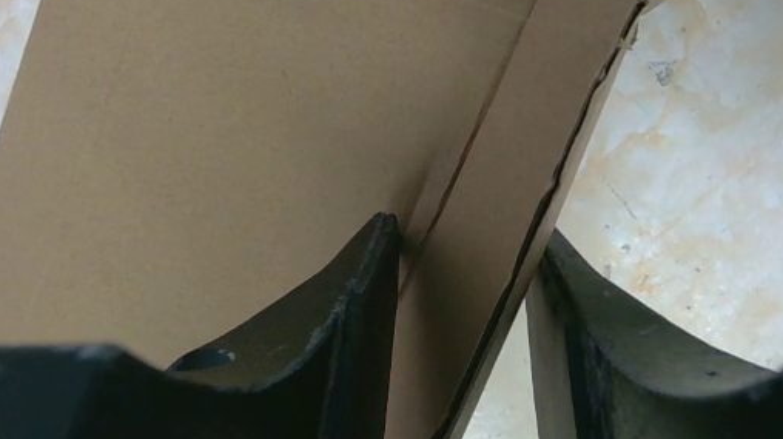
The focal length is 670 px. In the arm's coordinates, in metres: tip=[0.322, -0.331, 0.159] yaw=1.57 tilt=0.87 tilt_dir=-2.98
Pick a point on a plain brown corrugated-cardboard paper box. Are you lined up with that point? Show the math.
Plain brown corrugated-cardboard paper box: at (330, 37)
Going straight down, the gripper lands at: (462, 235)
Offset right in the picture ≈ -0.035 m
Offset up in the picture ≈ 0.047 m
Picture right, in the arm's axes = (cos(yaw), sin(yaw)) = (cos(1.57), sin(1.57)) = (0.001, 1.000)
Picture up, in the arm's axes = (-sin(yaw), cos(yaw)) = (-1.000, 0.001)
Move = offset right · picture right + offset up · picture up = -0.035 · (0.001, 1.000) + 0.047 · (-1.000, 0.001) = (-0.047, -0.035) m
Goal = tip + move = (0.322, -0.331) + (-0.047, -0.035) = (0.275, -0.366) m
Length of the move = √((-0.047)² + (-0.035)²) = 0.059 m
Lined up (within 0.02 m)? 0.059 ≥ 0.02, so no
